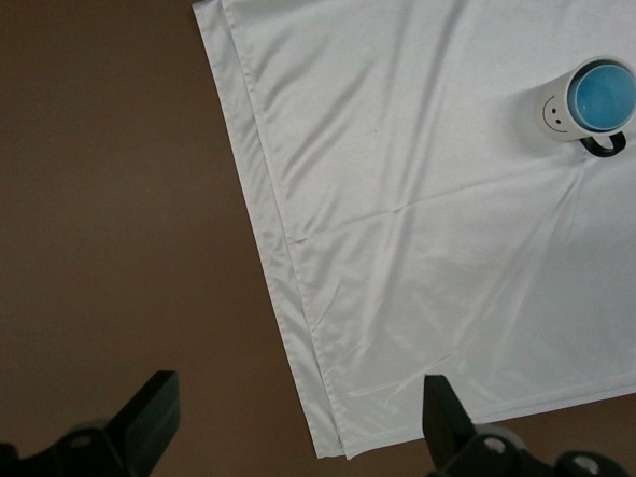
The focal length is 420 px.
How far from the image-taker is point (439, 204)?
593mm

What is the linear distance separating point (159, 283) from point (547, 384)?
599mm

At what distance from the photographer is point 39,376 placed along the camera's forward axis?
24.92 inches

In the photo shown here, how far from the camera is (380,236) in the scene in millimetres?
600

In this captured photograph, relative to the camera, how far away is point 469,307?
60.9cm

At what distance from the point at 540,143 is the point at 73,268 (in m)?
0.697

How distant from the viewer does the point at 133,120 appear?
0.589 metres

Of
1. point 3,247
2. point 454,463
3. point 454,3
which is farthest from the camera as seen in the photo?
point 3,247

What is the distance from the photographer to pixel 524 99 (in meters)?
0.574

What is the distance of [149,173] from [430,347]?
1.578ft

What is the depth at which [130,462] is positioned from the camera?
118 millimetres

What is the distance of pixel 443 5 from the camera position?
56.2cm

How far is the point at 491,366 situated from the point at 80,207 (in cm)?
64.7

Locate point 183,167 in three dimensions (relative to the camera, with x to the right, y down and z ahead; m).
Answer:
(-0.191, -0.101, 0.595)

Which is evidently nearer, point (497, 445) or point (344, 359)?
point (497, 445)

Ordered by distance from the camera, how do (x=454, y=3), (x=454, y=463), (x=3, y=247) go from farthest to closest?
(x=3, y=247)
(x=454, y=3)
(x=454, y=463)

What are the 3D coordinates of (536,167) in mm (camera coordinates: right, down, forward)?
(312, -101, 584)

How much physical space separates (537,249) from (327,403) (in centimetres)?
38.5

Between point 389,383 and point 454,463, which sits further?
point 389,383

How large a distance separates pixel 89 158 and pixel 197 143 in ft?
0.509

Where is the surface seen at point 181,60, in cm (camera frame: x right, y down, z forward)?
(-18.9, -24.6, 57.8)

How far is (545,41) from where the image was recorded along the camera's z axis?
1.852 feet
